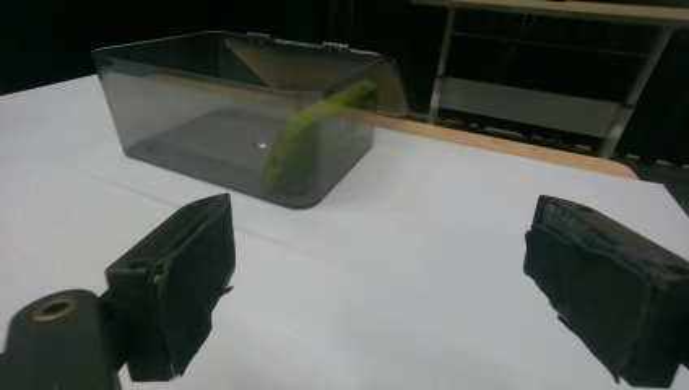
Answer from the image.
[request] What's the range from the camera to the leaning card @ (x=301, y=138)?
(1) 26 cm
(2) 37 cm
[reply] 1
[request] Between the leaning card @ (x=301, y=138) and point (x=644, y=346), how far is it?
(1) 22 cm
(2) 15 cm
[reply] 1
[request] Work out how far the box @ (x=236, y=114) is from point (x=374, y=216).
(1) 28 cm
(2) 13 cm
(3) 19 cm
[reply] 2
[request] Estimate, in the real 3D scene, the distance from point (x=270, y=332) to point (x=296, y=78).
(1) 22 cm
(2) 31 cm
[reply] 2
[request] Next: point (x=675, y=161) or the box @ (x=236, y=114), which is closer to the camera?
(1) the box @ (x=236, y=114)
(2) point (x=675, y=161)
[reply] 1
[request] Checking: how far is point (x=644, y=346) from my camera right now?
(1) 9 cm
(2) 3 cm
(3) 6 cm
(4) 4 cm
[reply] 3
